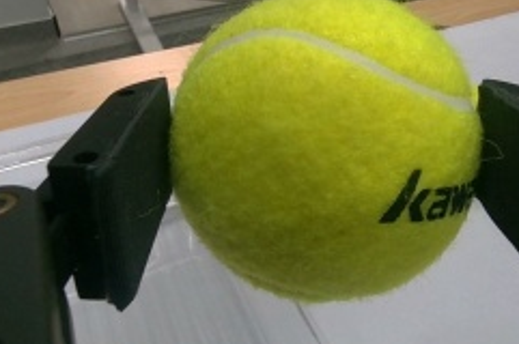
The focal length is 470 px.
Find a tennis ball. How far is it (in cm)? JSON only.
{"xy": [326, 140], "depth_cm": 6.7}
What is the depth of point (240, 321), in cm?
25.1
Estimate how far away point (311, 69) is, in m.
0.068
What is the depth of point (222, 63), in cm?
7.4
